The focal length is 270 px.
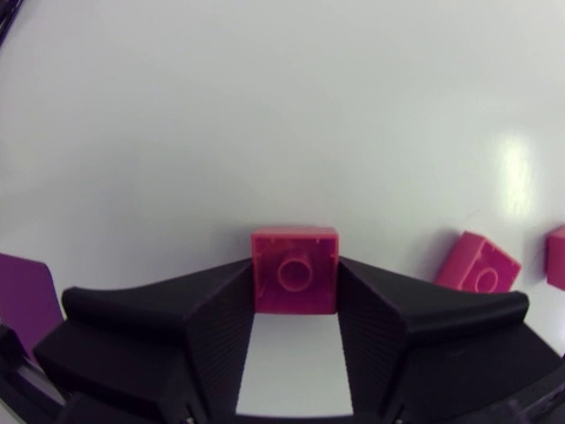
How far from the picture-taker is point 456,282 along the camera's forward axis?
9.4cm

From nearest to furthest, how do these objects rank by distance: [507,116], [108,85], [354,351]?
[354,351], [507,116], [108,85]

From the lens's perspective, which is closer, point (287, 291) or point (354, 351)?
point (354, 351)

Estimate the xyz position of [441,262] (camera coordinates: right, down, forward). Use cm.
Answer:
(7.6, 2.6, 11.1)

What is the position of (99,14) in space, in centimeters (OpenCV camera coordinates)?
(-15.0, -15.1, 13.0)

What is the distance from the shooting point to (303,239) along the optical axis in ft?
0.328

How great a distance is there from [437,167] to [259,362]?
0.134 meters

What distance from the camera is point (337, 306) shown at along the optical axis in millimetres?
98

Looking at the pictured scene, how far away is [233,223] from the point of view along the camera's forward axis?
124 mm

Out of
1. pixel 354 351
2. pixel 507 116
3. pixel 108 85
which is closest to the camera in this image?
pixel 354 351

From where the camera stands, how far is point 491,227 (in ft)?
0.346

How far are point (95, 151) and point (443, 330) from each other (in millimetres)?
185

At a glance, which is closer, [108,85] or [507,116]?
[507,116]

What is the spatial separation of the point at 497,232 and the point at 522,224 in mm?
20

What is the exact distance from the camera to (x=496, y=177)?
10.3 cm

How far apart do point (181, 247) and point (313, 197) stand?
0.071m

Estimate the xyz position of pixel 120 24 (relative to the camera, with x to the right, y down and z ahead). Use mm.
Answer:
(-117, -128, 127)

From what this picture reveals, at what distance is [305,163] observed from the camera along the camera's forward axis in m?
0.117

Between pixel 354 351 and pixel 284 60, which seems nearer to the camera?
pixel 354 351

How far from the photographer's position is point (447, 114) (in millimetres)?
105

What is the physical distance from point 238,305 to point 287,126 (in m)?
0.079

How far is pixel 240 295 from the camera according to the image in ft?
0.273

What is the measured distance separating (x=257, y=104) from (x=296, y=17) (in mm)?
53
